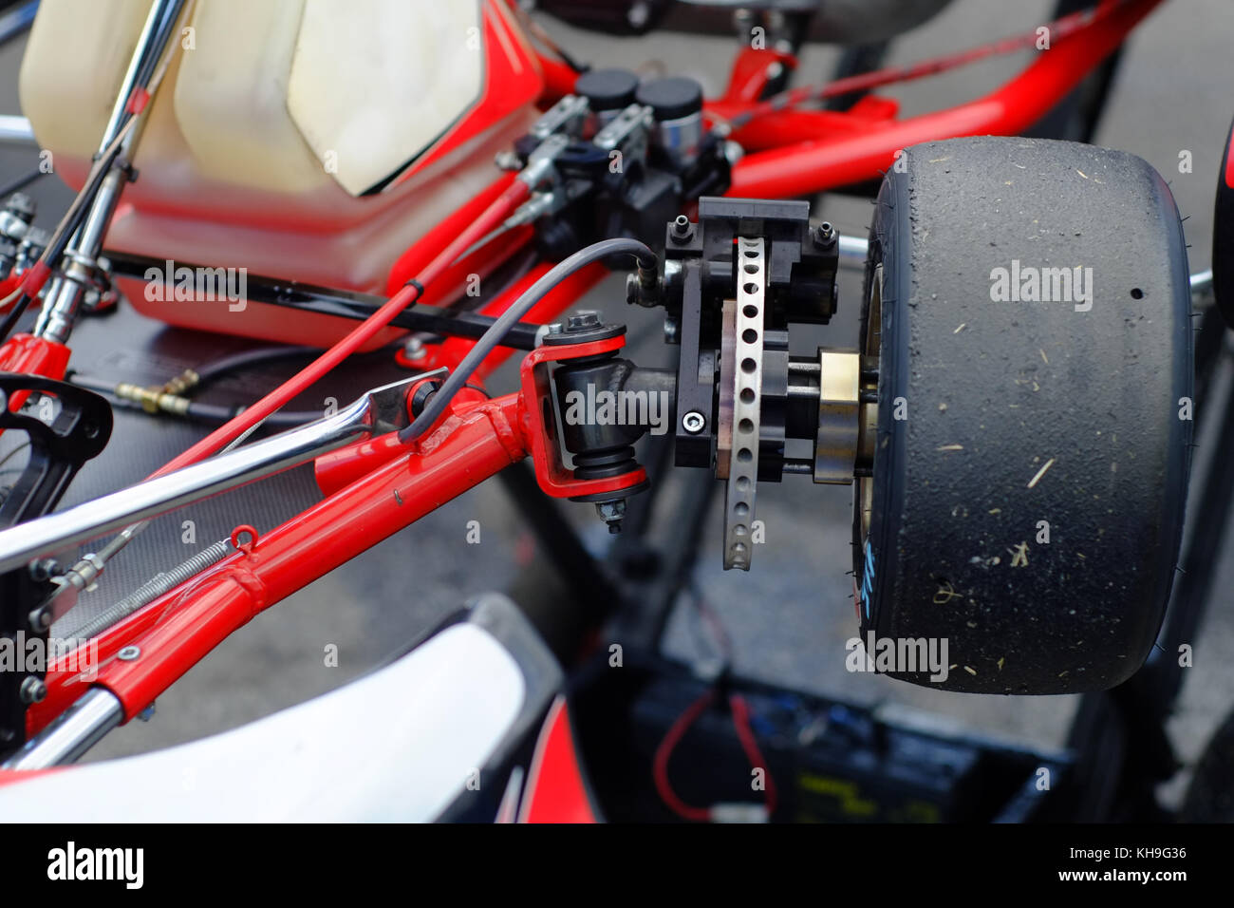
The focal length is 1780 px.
Depth order question: does the surface at 255,54 come after the black tire seen at 1027,414 going away from the camera? Answer: yes
So which is further, the surface at 231,82 or the black hose seen at 514,316? Answer: the surface at 231,82
How far from the black tire seen at 1027,414 is the black hose seen at 514,316? Answer in cm. Answer: 26.0 centimeters
The surface at 711,180 is further than the surface at 988,652 by how much? Answer in cm. Answer: 39.4 centimeters
Between the surface at 711,180 and the surface at 255,54, what's the distance? Answer in cm. Answer: 33.5 centimeters
